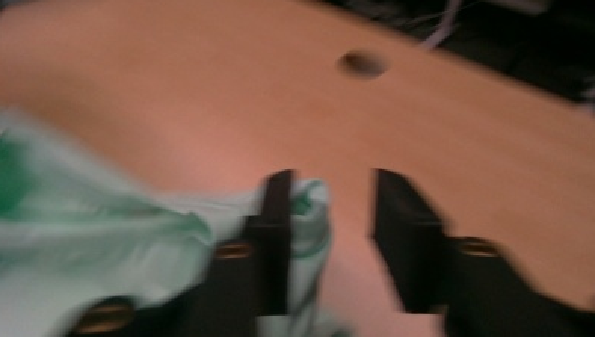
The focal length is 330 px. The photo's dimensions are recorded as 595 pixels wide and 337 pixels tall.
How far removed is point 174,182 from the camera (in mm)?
225

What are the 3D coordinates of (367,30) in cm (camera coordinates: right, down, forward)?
(7.9, -15.3, 36.6)

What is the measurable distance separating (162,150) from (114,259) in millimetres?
83

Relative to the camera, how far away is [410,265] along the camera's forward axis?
0.071 meters

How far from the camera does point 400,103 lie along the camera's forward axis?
0.955 ft

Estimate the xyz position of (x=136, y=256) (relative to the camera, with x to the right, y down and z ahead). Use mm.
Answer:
(-97, 53, 198)

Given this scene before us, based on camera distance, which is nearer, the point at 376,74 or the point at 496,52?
the point at 376,74

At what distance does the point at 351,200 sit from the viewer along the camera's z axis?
226mm

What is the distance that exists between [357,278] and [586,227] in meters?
0.173

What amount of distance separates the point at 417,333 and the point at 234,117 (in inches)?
7.83

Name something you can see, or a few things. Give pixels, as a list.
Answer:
- mint cloth (97, 242)
- wooden table (171, 91)

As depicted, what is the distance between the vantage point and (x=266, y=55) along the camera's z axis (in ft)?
1.068

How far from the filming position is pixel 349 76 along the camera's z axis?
31.1cm

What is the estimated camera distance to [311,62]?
0.322m

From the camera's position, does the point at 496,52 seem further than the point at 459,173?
Yes

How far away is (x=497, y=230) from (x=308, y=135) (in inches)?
5.91

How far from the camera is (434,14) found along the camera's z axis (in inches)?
53.65

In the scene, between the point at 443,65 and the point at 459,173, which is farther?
the point at 443,65
